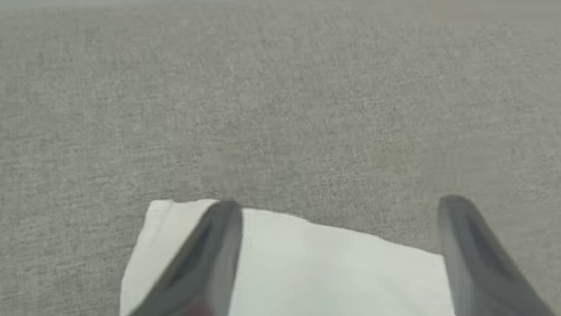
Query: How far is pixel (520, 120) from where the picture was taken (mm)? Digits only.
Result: 262
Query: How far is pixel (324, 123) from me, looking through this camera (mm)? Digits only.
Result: 250
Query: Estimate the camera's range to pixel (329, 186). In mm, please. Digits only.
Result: 233
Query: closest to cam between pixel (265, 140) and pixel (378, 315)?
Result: pixel (378, 315)
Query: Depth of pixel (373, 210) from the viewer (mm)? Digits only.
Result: 229
